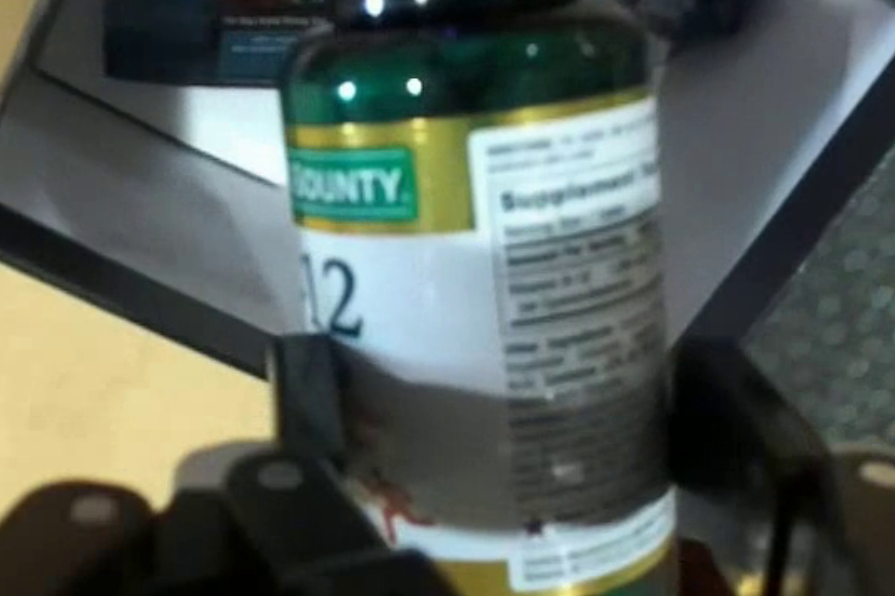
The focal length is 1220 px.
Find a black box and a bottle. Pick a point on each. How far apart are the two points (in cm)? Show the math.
Black box: pixel (117, 197), depth ≈ 34.4 cm
Bottle: pixel (465, 97), depth ≈ 14.3 cm
Offset across the image ≈ 6.9 cm
Depth offset = 34.4 - 14.3 = 20.1 cm
Distance = √(offset across the image² + depth offset²) = √(6.9² + 20.1²) = 21.3 cm
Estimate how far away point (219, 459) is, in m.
0.14
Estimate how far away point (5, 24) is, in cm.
32.4
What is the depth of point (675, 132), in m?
0.35
